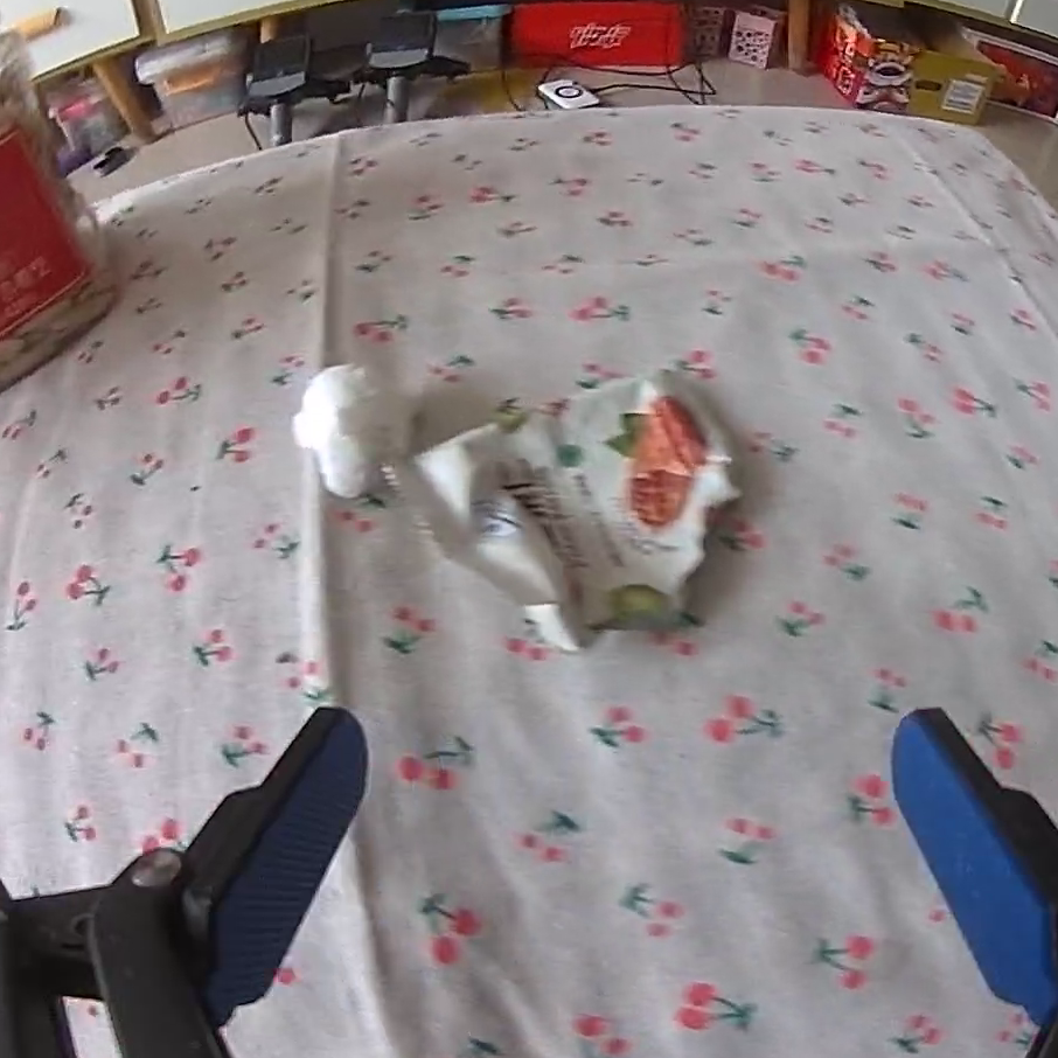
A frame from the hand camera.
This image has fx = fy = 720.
The snack wrapper is roughly 8.3 cm across.
From the lens, the cherry-print cloth is about 14.6 cm away.
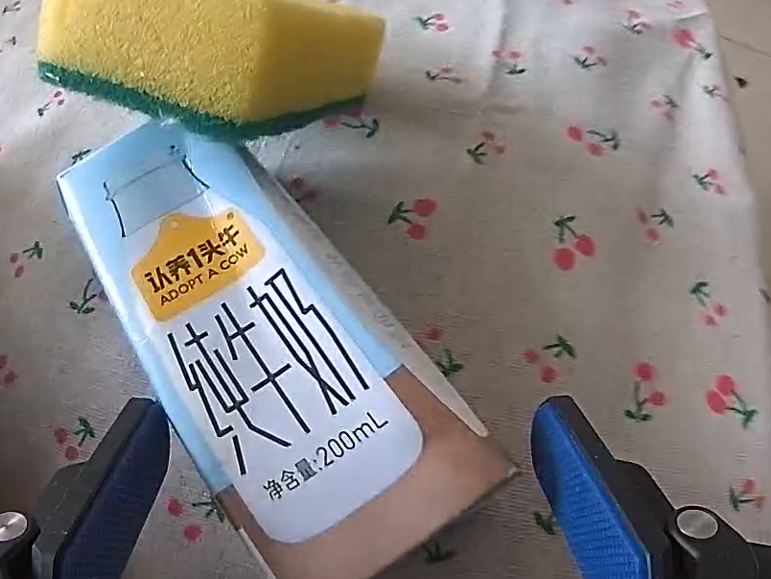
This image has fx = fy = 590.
The small carton at x=335, y=446 is roughly 4.5 cm across.
From the lens, the small carton at x=335, y=446 is about 10.0 cm away.
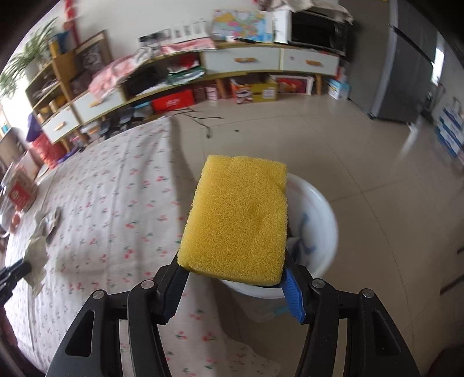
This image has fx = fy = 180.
The yellow sponge is roughly 5.7 cm across.
From the lens, the yellow sponge is about 9.5 cm away.
